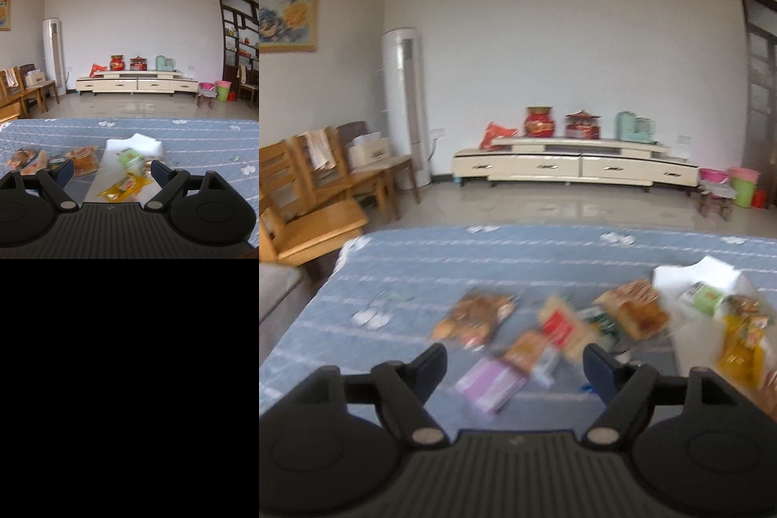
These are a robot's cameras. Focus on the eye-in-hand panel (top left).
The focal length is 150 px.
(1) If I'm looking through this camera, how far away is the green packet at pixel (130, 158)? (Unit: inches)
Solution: 14.5 in
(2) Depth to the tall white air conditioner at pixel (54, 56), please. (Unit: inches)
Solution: 83.6 in
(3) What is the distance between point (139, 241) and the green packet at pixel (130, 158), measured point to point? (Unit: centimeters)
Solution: 32.9 cm
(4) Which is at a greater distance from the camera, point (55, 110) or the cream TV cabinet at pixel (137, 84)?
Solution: The cream TV cabinet at pixel (137, 84)
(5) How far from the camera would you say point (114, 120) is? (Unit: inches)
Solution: 23.9 in
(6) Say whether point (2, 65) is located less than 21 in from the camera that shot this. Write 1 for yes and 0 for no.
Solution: 0
